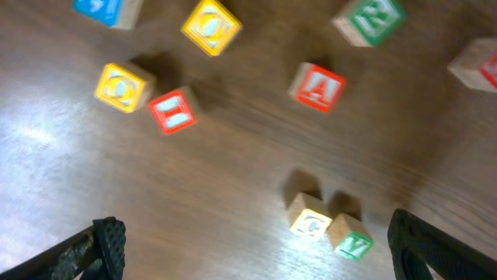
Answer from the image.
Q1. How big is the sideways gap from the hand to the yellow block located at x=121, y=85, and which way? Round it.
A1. 10 cm left

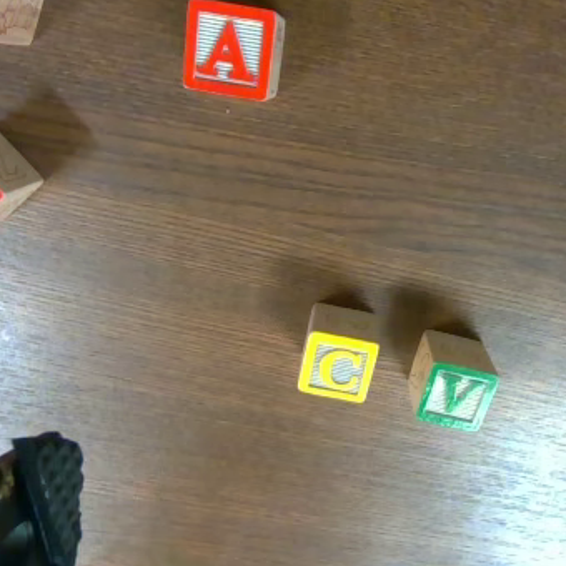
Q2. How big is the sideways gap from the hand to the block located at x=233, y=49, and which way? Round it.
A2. 4 cm left

